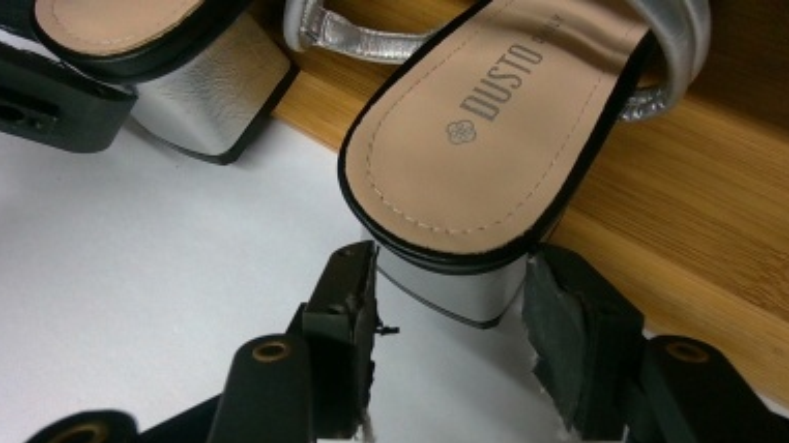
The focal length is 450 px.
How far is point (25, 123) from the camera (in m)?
0.127
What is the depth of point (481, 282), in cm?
10.2
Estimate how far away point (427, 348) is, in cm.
15.1
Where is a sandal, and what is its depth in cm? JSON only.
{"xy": [481, 129], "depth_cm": 11.3}
